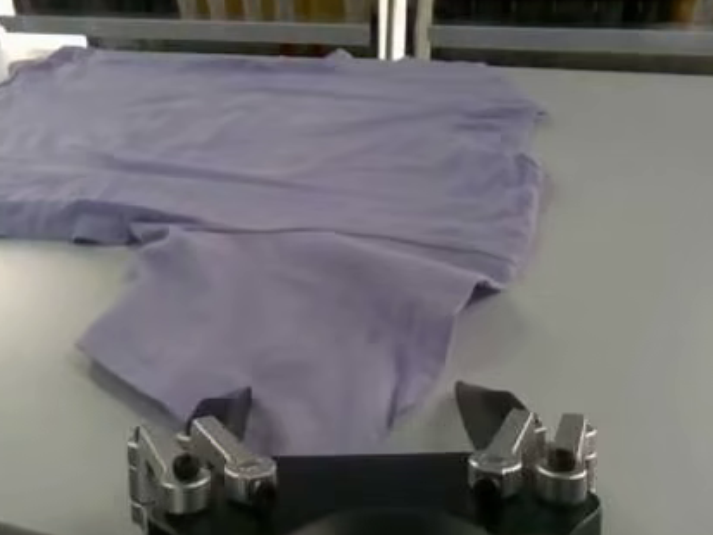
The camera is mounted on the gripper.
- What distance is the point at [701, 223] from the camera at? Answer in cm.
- Approx. 36.4 centimetres
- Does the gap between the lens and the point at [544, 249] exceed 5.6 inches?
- Yes
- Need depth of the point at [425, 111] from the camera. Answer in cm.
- Approx. 51.5 centimetres
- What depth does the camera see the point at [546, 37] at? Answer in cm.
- Approx. 106.2 centimetres
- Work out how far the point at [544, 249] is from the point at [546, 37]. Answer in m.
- Approx. 0.860 metres
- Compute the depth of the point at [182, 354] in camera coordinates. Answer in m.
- Approx. 0.254 metres
